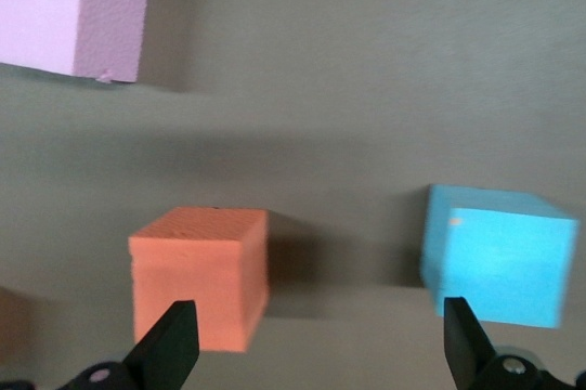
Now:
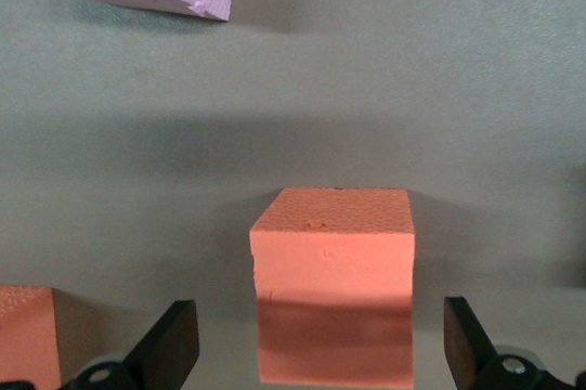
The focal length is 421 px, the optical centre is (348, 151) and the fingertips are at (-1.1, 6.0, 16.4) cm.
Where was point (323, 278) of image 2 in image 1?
[180, 273]
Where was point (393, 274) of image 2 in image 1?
[228, 271]
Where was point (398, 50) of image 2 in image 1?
[264, 106]
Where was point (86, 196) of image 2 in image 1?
[23, 211]
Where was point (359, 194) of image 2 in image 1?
[228, 212]
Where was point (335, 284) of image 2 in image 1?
[188, 277]
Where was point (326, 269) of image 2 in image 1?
[182, 266]
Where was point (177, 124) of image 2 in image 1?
[95, 156]
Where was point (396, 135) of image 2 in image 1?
[260, 168]
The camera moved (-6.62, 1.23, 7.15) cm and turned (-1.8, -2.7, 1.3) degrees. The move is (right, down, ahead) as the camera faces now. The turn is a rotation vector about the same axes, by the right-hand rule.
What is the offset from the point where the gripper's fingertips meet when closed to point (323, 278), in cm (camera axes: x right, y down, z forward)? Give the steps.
Same point in image 1: (180, 273)
Lens distortion: small
Corrected for the turn = (180, 273) rotated by (1.8, 2.7, -1.3) degrees = (206, 260)
Shift in x = 206 - 323 = -117 px
Pixels from centre = 206 - 348 = -142 px
Depth = (focal length * move right - pixels from centre * move ahead) / shift = (421 * (-6.62) - (-142) * 7.15) / (-117) = (-2787.02 - (-1015.3)) / (-117) = -1771.72 / (-117) = 15.1 cm
Right of the camera = (x - centre x) * depth / focal length = (323 - 348) * 15.1 / 421 = -0.9 cm
Down from the camera = (y - centre y) * depth / focal length = (278 - 151) * 15.1 / 421 = 4.6 cm
Offset = (right, down, depth) - fingertips = (-0.9, 4.6, 15.1) - (-1.1, 6.0, 16.4) = (0.2, -1.4, -1.3) cm
Between the fingers? maybe
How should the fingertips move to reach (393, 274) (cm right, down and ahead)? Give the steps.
Same point in image 1: (228, 271)
Lens distortion: small
Corrected for the turn = (228, 271) rotated by (1.8, 2.7, -1.3) degrees = (253, 258)
Shift in x = 253 - 393 = -140 px
Pixels from centre = 253 - 348 = -95 px
Depth = (focal length * move right - pixels from centre * move ahead) / shift = (421 * (-6.62) - (-95) * 7.15) / (-140) = (-2787.02 - (-679.25)) / (-140) = -2107.77 / (-140) = 15.1 cm
Right of the camera = (x - centre x) * depth / focal length = (393 - 348) * 15.1 / 421 = 1.6 cm
Down from the camera = (y - centre y) * depth / focal length = (274 - 151) * 15.1 / 421 = 4.4 cm
Offset = (right, down, depth) - fingertips = (1.6, 4.4, 15.1) - (-1.1, 6.0, 16.4) = (2.7, -1.6, -1.3) cm
Between the fingers? maybe
